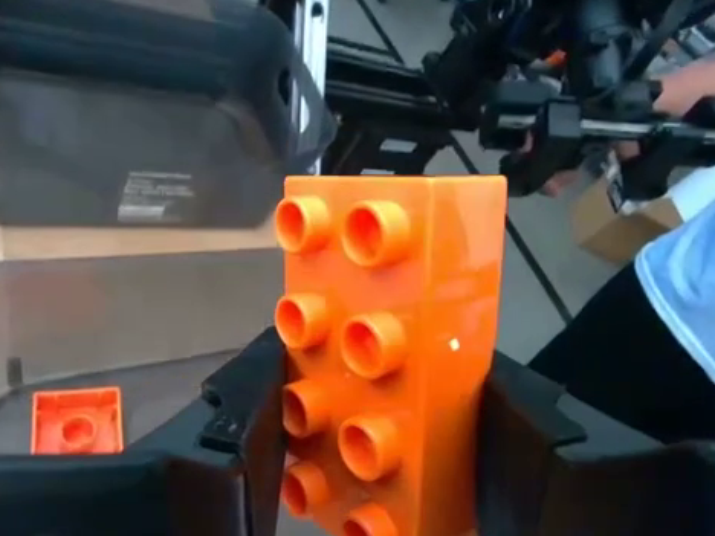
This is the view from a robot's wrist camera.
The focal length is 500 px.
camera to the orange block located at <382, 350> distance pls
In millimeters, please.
75
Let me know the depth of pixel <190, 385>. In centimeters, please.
24.0
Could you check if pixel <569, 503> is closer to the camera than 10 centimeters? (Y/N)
Y
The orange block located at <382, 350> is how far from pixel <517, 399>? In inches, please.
0.8
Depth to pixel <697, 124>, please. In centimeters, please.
35.8
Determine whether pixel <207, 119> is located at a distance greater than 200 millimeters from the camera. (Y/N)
Y
